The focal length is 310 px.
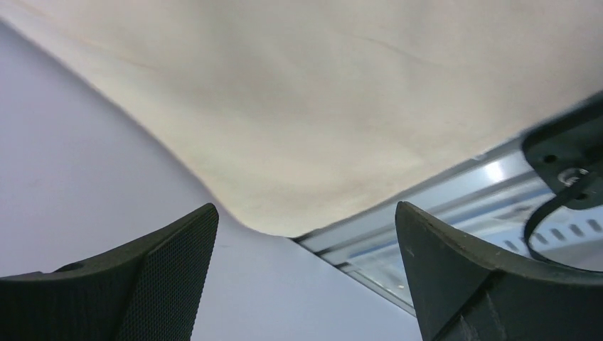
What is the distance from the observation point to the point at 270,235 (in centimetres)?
30.5

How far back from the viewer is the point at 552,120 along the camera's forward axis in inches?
6.51

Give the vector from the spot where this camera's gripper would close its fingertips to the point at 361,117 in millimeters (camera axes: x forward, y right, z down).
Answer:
(45, 37, -52)

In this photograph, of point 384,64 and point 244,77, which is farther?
point 244,77

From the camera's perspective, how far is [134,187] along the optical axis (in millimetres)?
239

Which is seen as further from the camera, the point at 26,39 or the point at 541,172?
the point at 26,39

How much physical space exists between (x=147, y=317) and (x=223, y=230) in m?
0.192

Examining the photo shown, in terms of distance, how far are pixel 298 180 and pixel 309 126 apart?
0.056 metres

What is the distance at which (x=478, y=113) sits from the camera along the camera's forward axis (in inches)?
6.80

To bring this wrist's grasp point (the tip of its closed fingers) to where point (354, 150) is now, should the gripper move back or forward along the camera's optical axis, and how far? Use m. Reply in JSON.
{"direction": "forward", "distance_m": 0.064}

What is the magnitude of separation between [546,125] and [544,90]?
2.3 centimetres

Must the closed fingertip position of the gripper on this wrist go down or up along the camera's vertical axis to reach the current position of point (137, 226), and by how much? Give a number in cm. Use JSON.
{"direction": "down", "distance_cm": 2.4}

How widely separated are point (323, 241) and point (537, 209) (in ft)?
0.591

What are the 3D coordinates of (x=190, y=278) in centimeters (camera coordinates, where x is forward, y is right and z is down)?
(11.5, -4.2, 4.1)

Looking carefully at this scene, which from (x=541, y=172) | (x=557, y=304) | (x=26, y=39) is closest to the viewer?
(x=557, y=304)

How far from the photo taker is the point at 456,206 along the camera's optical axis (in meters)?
0.231

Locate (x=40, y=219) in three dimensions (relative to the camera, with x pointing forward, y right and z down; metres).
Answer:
(0.194, -0.164, 0.032)

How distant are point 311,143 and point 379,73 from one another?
0.227 feet

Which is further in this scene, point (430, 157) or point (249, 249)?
point (249, 249)

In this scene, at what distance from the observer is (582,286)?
1.88 inches

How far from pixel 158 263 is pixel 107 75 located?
0.190 metres

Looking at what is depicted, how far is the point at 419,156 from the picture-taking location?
203mm

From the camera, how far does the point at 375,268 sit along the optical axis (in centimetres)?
31.9

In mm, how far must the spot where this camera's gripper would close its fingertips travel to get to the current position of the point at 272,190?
118

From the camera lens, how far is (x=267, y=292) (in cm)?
27.6

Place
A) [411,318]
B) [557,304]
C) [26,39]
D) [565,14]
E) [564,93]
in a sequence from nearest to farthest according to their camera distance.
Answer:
[557,304] < [565,14] < [564,93] < [26,39] < [411,318]

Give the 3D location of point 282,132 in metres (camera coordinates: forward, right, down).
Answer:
(0.220, -0.014, -0.026)
